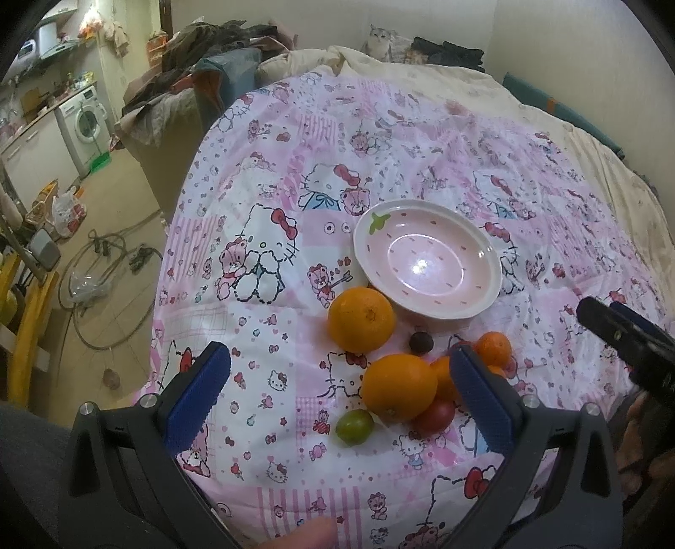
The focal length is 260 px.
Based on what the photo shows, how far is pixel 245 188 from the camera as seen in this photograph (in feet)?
1.15

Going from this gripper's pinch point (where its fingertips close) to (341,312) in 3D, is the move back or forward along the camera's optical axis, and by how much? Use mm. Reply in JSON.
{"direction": "forward", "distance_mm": 97}

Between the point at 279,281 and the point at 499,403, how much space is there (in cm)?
23.2

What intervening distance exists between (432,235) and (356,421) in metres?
0.27

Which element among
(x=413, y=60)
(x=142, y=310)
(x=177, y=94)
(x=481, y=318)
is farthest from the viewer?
(x=413, y=60)

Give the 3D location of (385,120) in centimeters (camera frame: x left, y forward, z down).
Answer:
(-11.5, 56.1, -37.4)

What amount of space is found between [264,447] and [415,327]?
0.632ft

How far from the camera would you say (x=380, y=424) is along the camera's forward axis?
199 millimetres

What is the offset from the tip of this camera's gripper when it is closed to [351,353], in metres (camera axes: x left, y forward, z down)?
(-0.012, 0.112, 0.044)

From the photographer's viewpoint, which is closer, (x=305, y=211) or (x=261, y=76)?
(x=305, y=211)

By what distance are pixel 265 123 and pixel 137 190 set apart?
1310 mm

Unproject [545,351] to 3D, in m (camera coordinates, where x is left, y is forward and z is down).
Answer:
(-0.254, 0.234, 0.099)

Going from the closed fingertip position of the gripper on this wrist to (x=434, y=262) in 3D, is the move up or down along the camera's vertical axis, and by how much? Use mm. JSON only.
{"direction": "up", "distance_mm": 47}

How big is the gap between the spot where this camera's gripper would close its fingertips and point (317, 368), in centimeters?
10.9

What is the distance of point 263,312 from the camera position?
24.7cm

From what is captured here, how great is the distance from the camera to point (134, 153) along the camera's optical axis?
624mm

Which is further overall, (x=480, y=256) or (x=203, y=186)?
(x=203, y=186)

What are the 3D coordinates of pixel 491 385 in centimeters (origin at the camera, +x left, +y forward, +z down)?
(-5.3, 7.2, 3.9)

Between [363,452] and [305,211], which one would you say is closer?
[363,452]

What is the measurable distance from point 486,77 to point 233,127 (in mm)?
1358

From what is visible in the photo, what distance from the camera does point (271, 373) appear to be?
212mm

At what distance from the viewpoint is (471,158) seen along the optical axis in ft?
1.61

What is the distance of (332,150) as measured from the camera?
0.46 m

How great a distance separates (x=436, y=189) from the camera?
0.42 m

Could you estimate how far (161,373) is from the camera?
0.779 ft

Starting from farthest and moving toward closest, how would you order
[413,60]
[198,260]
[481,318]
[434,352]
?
1. [413,60]
2. [198,260]
3. [481,318]
4. [434,352]

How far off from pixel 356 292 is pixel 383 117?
52.9cm
